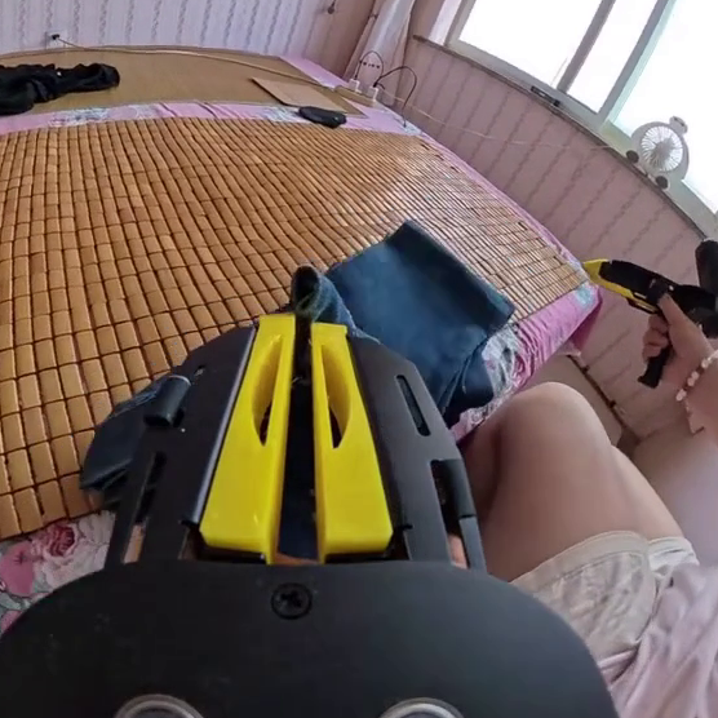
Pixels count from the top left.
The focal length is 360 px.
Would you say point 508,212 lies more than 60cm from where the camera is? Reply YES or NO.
YES

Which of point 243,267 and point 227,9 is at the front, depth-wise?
point 243,267

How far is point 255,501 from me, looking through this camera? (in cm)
7cm

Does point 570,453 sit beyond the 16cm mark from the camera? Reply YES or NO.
YES

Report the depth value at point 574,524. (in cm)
31cm

